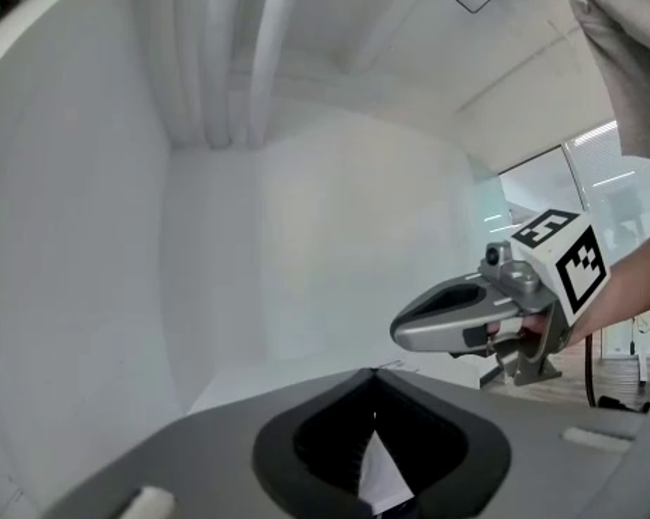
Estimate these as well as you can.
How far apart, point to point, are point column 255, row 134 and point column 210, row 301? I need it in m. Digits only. 0.847
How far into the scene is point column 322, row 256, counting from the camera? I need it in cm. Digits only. 116.1
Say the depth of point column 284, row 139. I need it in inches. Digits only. 47.7
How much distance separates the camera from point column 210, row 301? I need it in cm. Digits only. 98.5
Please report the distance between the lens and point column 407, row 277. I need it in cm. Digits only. 128.1
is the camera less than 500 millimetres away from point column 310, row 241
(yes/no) No.
